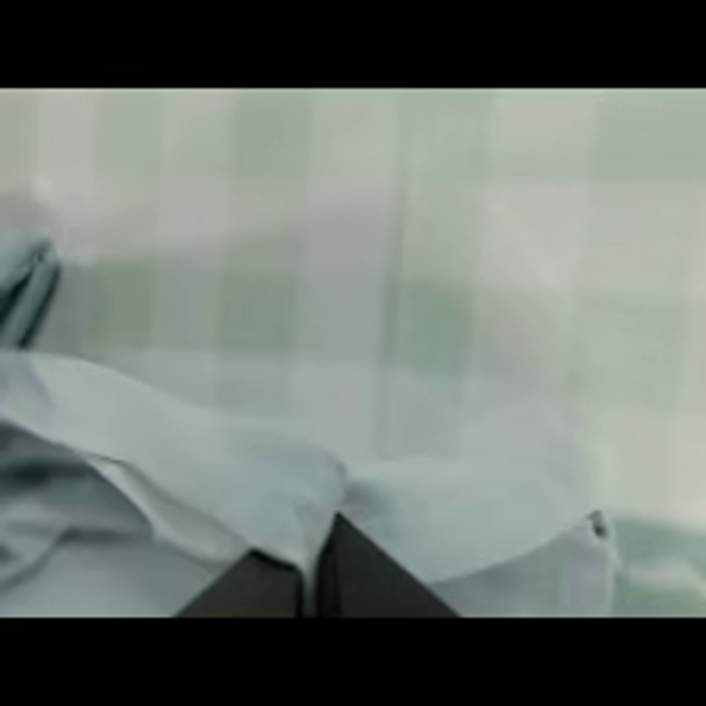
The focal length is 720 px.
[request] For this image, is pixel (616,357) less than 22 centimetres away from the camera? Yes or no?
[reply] No
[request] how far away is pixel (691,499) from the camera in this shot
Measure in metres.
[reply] About 0.277 metres
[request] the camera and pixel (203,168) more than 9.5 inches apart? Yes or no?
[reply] Yes
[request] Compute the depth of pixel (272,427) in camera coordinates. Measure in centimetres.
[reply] About 34.7 centimetres
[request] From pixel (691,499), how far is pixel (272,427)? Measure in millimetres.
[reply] About 179 millimetres
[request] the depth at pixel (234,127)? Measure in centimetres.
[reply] About 33.9 centimetres
